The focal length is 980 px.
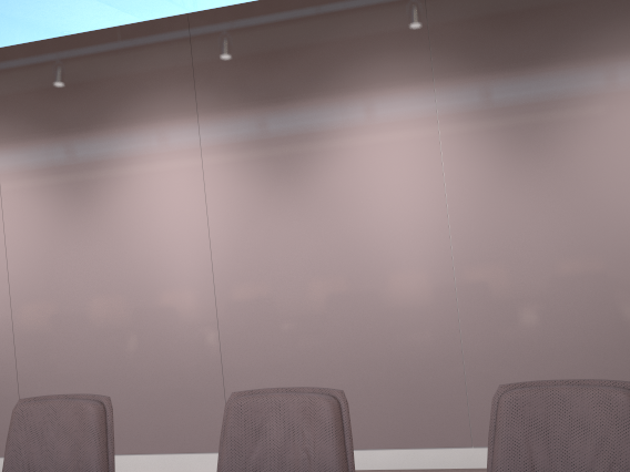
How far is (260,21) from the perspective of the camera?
6319mm

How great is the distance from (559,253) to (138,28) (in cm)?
309

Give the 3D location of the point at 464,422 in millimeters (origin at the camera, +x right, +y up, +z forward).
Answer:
(892, -1124, 6063)

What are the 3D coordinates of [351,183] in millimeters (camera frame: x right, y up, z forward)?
(223, 331, 6198)

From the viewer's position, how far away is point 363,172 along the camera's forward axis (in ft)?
20.3

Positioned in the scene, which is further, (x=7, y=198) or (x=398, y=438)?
(x=7, y=198)

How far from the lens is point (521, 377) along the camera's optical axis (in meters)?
5.97

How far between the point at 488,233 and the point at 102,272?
259cm

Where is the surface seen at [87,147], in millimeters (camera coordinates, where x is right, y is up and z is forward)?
(-1570, 607, 6666)

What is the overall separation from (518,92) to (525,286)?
115cm

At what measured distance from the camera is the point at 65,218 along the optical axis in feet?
22.1

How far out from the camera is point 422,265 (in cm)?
610

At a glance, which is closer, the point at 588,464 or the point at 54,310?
the point at 588,464

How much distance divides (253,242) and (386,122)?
3.77ft

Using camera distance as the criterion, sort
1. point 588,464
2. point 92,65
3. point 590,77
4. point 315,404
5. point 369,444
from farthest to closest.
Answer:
point 92,65 > point 369,444 > point 590,77 > point 315,404 > point 588,464

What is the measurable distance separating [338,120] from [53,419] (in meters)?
3.02

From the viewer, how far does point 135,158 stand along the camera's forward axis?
6.57m

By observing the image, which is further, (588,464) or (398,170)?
(398,170)

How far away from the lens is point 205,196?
6.46 metres

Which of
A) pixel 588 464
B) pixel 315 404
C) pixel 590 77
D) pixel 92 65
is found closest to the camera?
pixel 588 464

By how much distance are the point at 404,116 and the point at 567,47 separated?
102 cm

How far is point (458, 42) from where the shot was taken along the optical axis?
6.00 meters

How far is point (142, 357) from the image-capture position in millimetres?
6598
